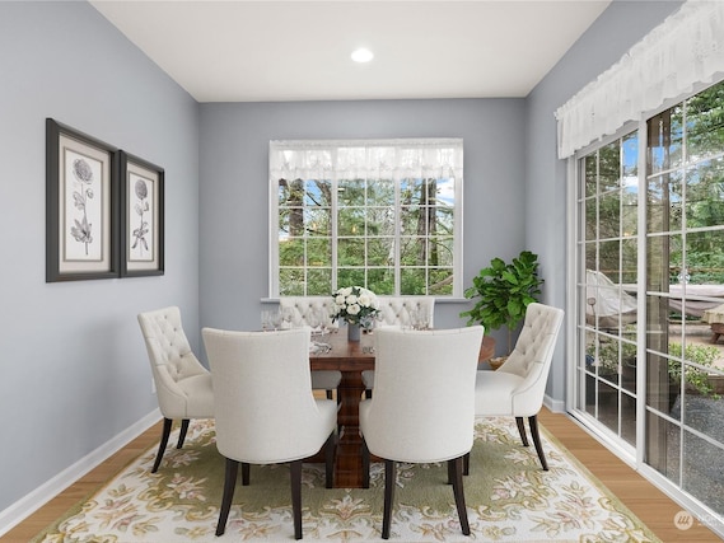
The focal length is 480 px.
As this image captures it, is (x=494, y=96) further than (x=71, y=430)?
Yes

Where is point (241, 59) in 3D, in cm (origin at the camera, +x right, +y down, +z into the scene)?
(-94, -165, 370)

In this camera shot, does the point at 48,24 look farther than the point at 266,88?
No

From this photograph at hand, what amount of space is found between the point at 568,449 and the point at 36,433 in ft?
10.2

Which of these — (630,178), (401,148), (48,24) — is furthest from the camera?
(401,148)

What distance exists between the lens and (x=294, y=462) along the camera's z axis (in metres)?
2.11

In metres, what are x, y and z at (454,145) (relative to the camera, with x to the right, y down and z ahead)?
(0.90, -1.22, 4.61)

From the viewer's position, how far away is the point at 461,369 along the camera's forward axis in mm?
2055

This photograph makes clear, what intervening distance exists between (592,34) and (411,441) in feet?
9.52

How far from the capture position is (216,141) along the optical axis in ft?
15.5

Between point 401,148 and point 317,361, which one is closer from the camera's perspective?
point 317,361

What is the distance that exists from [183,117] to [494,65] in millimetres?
2759

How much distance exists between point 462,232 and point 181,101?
289 cm

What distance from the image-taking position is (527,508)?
2.37m

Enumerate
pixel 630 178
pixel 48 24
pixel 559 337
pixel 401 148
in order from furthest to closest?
1. pixel 401 148
2. pixel 559 337
3. pixel 630 178
4. pixel 48 24

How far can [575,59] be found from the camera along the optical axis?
11.3 ft

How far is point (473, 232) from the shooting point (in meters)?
4.69

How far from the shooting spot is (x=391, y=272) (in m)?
4.78

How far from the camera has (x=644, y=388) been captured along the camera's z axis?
275cm

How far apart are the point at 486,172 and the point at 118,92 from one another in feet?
10.6

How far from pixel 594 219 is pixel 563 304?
76 cm

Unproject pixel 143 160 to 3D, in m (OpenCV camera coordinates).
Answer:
(-1.61, -0.81, 3.49)

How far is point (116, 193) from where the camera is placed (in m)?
3.14
